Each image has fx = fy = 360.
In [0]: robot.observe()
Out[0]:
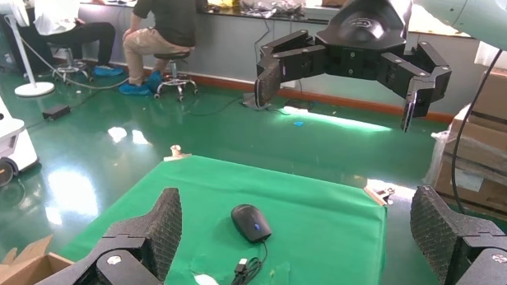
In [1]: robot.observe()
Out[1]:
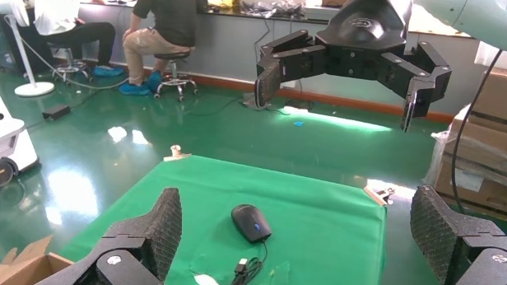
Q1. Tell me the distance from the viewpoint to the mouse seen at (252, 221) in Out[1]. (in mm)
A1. ~708mm

